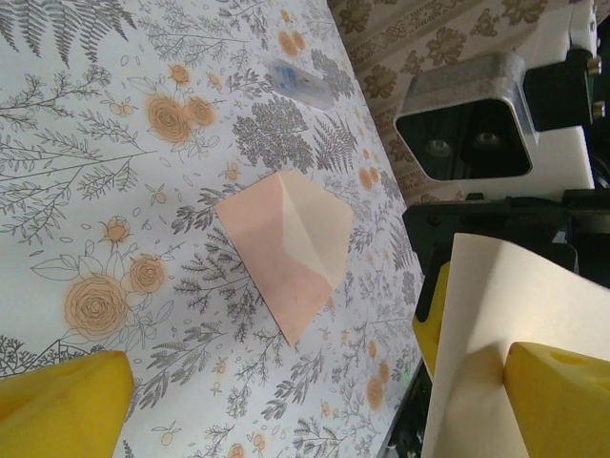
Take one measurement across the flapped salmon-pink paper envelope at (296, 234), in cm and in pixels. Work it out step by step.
True size: about 16.0 cm
Opposite edges: (265, 178), (330, 295)
Size in pixels = sqrt((330 - 265)^2 + (295 - 178)^2) = 134 px
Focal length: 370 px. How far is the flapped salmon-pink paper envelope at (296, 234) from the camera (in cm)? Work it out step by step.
Distance from the camera = focal length * true size / size in pixels = 370 * 16.0 / 134 = 44.2 cm
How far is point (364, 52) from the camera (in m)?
0.758
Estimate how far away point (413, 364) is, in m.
0.582
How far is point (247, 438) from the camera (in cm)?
30.7
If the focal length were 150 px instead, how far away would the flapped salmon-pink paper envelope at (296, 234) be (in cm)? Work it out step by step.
Distance from the camera = focal length * true size / size in pixels = 150 * 16.0 / 134 = 17.9 cm
